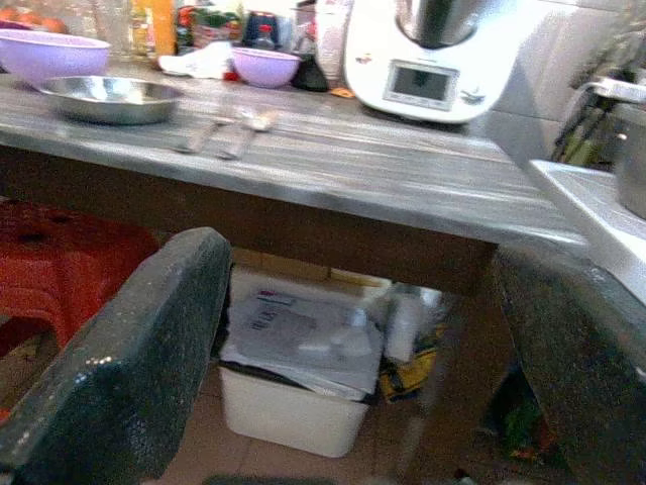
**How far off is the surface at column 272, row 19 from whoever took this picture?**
90.7 cm

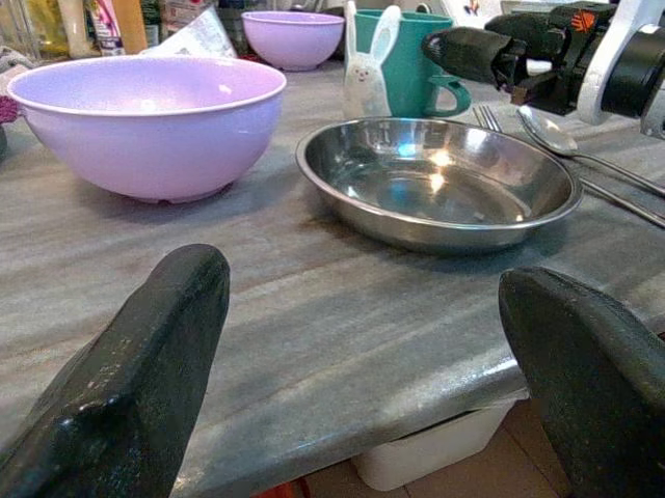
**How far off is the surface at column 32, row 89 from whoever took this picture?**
22.7 cm

